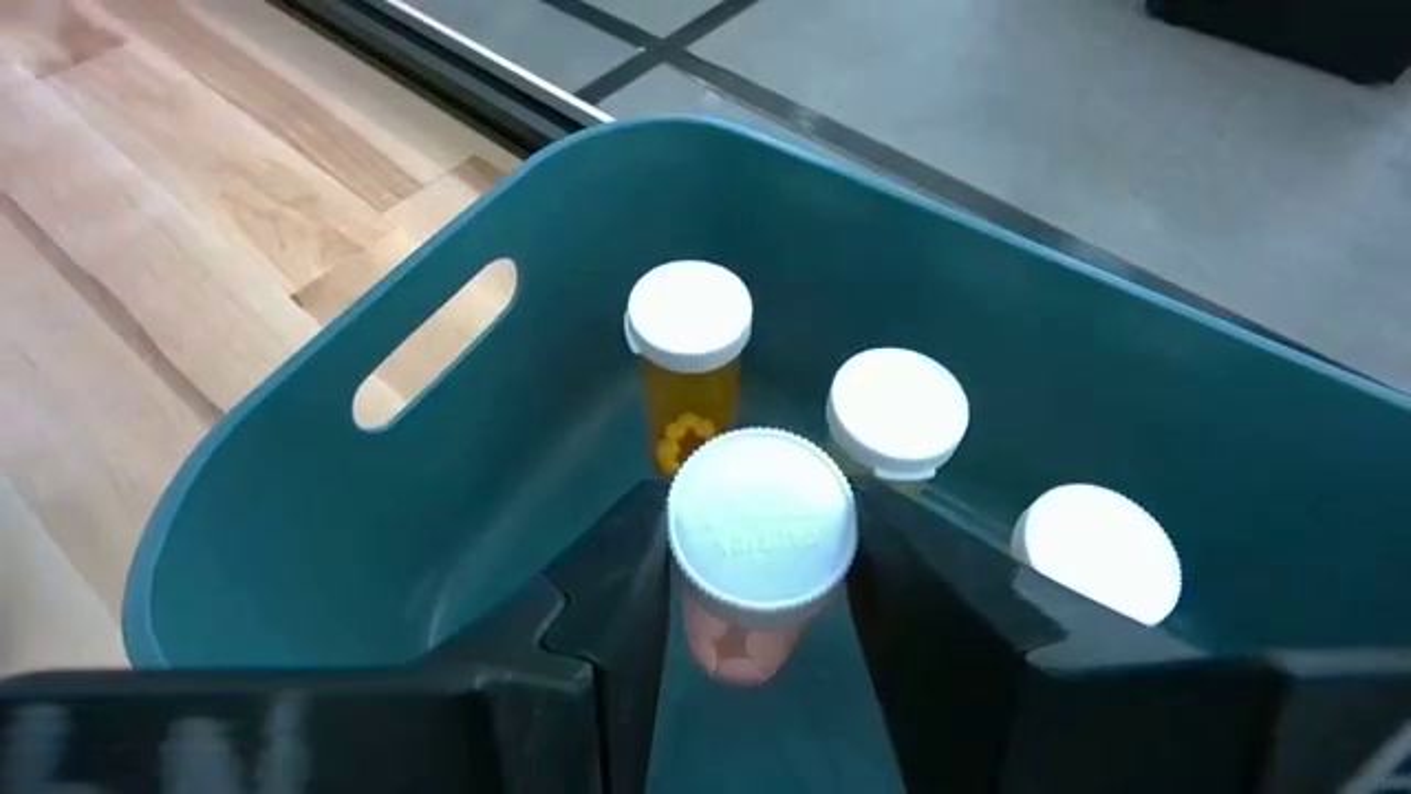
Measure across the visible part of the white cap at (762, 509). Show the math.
True span ≈ 2.7 cm
Endpoints: (762, 428), (762, 627)
Span in the image = 627 - 428 = 199 px
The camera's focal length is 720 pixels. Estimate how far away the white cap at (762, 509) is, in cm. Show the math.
Distance = focal length × true span / span in the image = 720 × 2.7 / 199 = 9.8 cm
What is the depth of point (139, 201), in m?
0.263
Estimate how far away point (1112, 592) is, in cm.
11.3
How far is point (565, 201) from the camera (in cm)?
15.9
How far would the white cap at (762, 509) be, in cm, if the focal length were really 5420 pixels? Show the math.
Distance = focal length × true span / span in the image = 5420 × 2.7 / 199 = 73.5 cm
